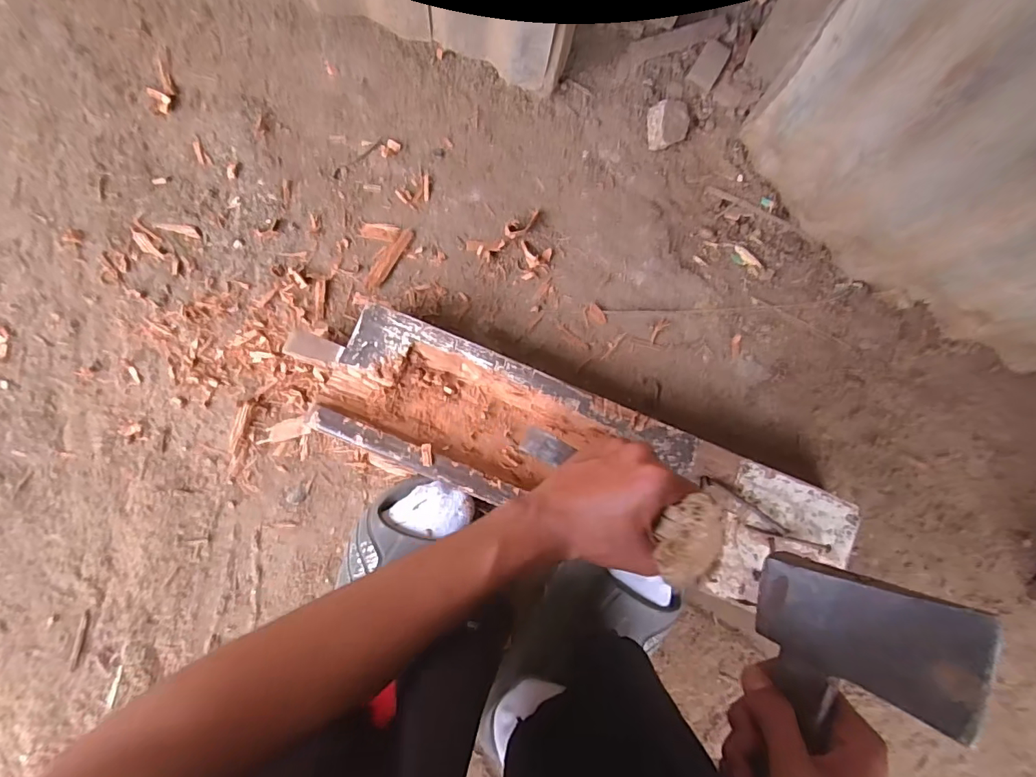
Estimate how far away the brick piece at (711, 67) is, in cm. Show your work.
Opposite edges: (723, 43), (696, 86)
Actual size ≈ 6.0 cm
Size in the image = √((723 − 696)² + (86 − 43)²) = 51 px
Focal length ≈ 490 px
Distance from the camera = focal length × actual size / size in the image = 490 × 6.0 / 51 = 57.6 cm
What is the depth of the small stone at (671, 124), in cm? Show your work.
Opposite edges: (665, 98), (665, 149)
Actual size ≈ 5.8 cm
Size in the image = 149 − 98 = 51 px
Distance from the camera = focal length × actual size / size in the image = 490 × 5.8 / 51 = 55.7 cm
